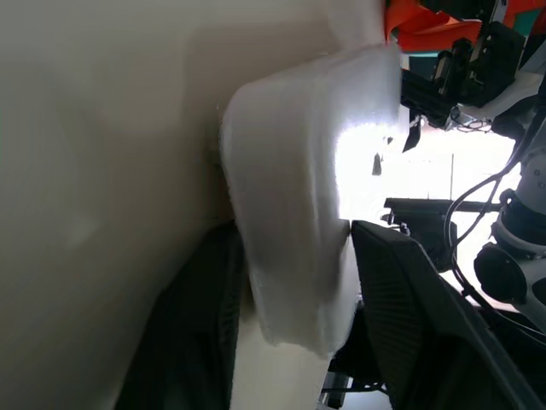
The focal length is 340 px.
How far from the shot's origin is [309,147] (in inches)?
2.85

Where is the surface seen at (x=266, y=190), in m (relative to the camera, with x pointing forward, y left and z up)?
(0.077, 0.001, 0.004)

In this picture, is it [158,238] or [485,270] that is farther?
[485,270]

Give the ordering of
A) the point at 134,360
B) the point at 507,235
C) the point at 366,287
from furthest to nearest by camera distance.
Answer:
the point at 507,235 > the point at 366,287 > the point at 134,360

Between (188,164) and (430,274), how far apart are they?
2.24 inches

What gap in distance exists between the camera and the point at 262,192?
7.8 cm

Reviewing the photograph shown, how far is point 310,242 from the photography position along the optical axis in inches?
3.22

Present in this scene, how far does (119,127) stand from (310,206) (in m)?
0.043

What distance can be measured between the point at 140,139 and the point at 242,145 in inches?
0.85

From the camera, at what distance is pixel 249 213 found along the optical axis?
8.2 cm

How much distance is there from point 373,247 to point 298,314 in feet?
0.102

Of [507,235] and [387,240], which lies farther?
[507,235]

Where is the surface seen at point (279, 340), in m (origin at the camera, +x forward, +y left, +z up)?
(0.104, -0.002, -0.041)

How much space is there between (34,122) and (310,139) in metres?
0.051

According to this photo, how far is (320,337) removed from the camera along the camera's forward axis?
10.0 centimetres

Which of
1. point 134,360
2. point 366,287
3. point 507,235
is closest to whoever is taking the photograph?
point 134,360

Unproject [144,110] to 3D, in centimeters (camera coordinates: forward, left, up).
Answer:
(6.9, 2.6, 2.0)

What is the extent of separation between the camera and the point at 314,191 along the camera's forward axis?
0.076m

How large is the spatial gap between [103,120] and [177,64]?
0.83 inches

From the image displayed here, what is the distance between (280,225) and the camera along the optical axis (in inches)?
3.19

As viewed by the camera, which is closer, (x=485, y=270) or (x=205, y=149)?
(x=205, y=149)

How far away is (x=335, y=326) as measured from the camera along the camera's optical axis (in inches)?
4.00

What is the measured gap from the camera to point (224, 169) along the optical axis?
80mm
